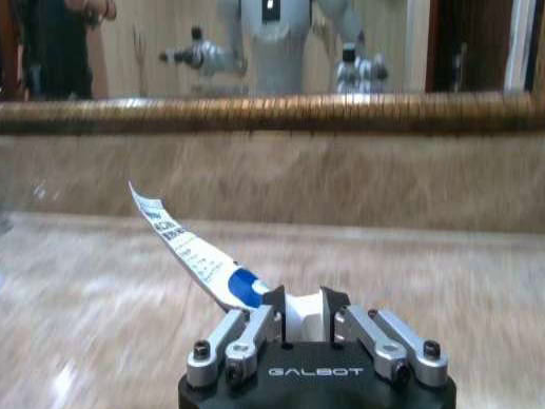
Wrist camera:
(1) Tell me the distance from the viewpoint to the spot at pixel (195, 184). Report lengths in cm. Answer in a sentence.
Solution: The spot at pixel (195, 184) appears at a camera distance of 65.5 centimetres.
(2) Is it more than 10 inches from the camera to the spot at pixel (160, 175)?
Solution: Yes.
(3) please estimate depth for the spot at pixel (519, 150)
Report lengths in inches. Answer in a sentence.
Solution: Along the camera's viewing axis, the spot at pixel (519, 150) is 19.6 inches out.
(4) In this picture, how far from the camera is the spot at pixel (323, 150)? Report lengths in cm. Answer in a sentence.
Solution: In this image, the depth of the spot at pixel (323, 150) is roughly 57.9 centimetres.
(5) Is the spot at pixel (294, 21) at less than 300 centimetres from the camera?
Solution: Yes.
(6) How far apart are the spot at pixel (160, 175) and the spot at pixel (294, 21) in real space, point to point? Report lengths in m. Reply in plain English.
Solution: Straight-line distance, the spot at pixel (160, 175) to the spot at pixel (294, 21): 0.822 metres.
